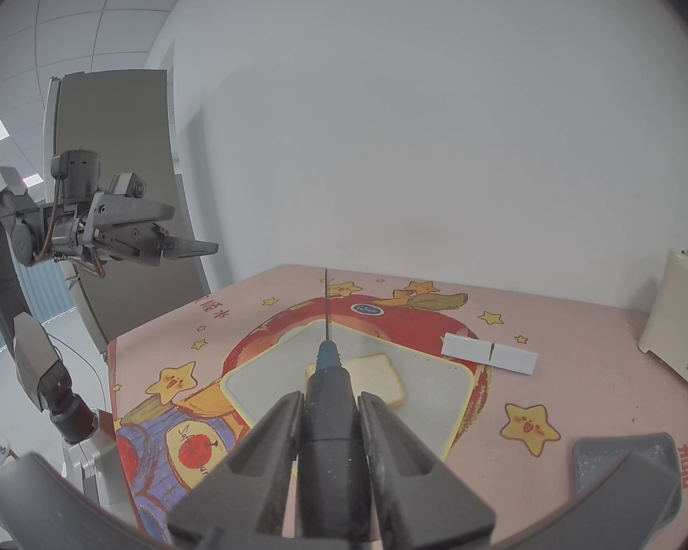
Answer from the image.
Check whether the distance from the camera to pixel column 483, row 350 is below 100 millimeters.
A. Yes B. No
B

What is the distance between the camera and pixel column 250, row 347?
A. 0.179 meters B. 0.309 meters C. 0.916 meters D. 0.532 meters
B

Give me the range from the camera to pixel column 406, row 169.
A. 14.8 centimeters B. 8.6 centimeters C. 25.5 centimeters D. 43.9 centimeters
D

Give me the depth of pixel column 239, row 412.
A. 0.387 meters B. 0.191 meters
B

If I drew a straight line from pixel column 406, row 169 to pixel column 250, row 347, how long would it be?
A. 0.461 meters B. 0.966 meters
A

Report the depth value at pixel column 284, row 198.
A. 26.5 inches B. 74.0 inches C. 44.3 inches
A

